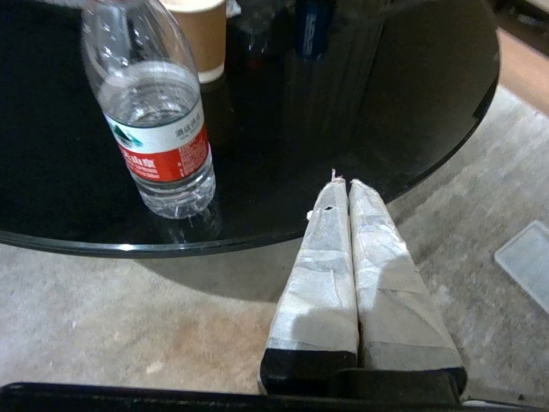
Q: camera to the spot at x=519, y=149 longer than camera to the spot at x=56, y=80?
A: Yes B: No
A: A
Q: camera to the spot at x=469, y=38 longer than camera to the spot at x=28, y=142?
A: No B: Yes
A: B
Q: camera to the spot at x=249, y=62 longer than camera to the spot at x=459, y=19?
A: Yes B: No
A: B
